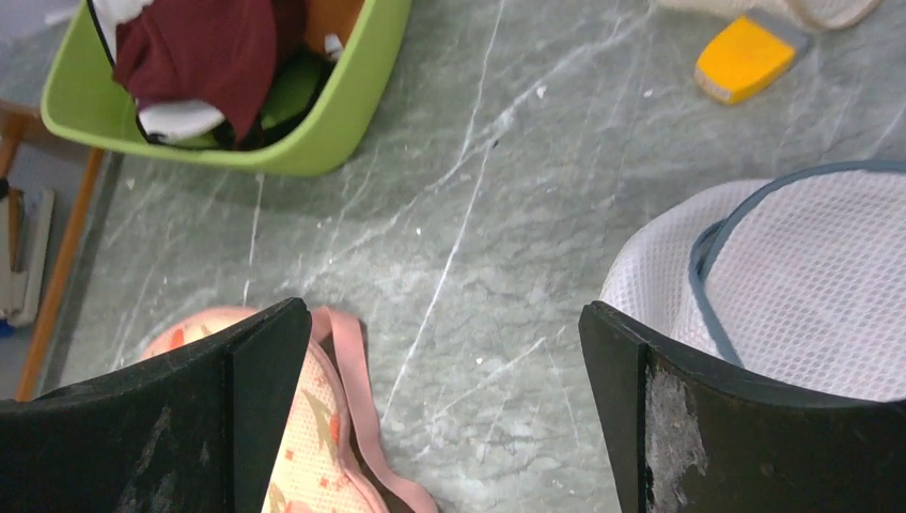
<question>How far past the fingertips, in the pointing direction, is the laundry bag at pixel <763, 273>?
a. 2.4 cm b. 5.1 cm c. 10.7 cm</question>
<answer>b</answer>
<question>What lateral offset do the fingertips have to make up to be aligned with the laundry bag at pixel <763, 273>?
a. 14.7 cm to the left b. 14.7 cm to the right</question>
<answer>b</answer>
